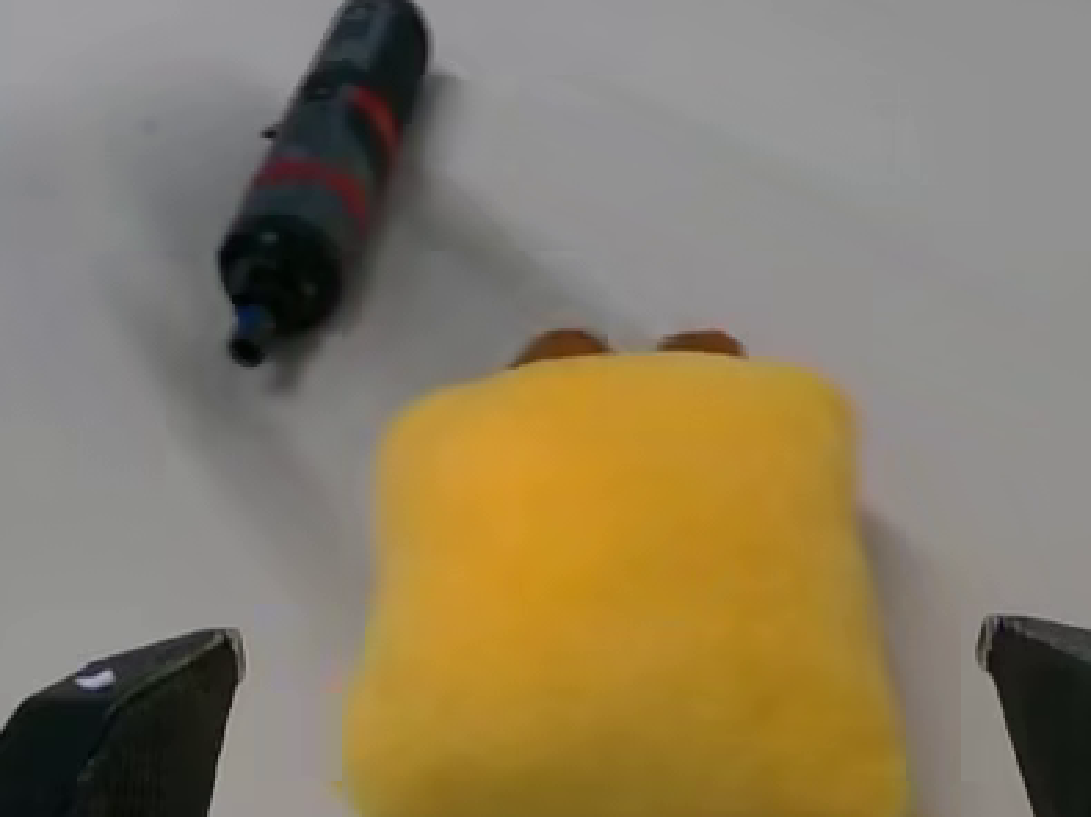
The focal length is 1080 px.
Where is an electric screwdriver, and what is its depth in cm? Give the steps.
Location: (321, 166)
Edges: (263, 155), (383, 205)
Span in pixels = √((383 − 263)² + (205 − 155)²) = 130 px
Real span ≈ 3.6 cm
Depth = focal length × real span ÷ span in pixels = 1080 × 3.6 ÷ 130 = 29.9 cm
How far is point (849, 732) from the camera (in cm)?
15.6
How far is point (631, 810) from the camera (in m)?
0.16
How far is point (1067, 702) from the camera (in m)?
0.09
